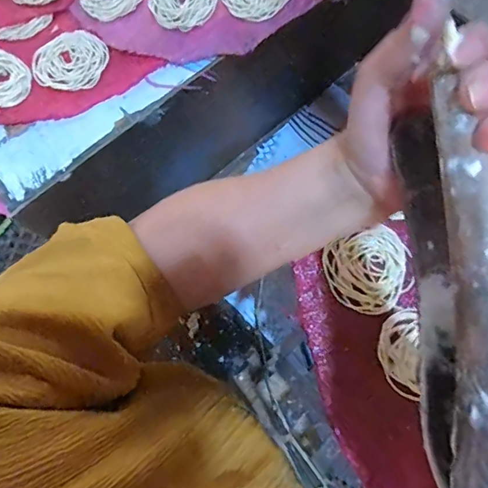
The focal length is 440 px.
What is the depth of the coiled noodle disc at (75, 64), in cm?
45.5
